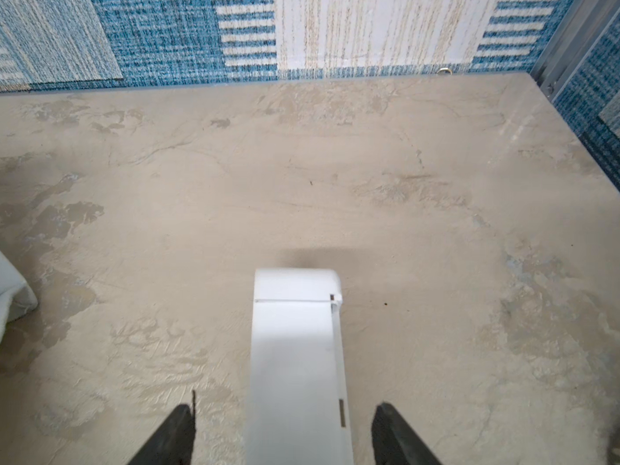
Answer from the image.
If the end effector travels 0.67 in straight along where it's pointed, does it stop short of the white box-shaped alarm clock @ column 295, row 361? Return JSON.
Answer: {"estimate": true}
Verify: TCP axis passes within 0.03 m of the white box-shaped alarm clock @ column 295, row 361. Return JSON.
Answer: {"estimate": true}
